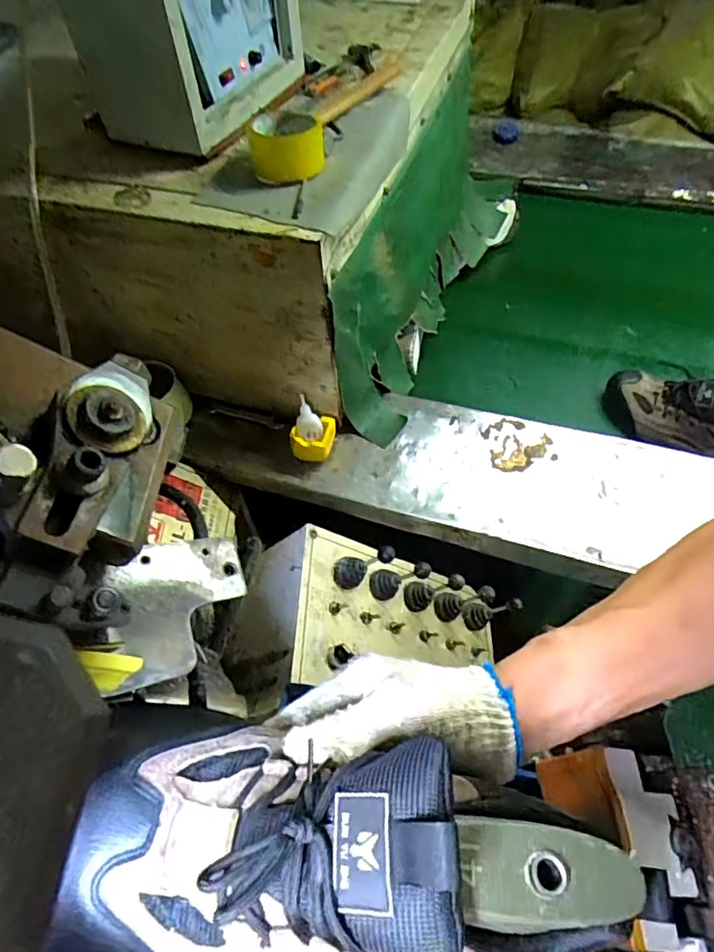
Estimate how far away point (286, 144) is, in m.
0.69
